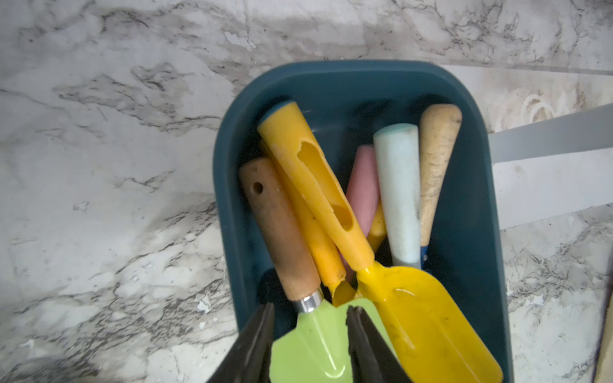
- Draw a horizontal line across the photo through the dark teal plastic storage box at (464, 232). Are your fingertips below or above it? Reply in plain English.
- The fingertips appear below the dark teal plastic storage box at (464, 232) in the photo.
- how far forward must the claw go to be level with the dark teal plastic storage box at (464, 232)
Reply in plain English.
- The dark teal plastic storage box at (464, 232): 0.064 m.
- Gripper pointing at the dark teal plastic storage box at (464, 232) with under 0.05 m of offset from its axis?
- No
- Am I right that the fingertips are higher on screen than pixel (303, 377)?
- Yes.
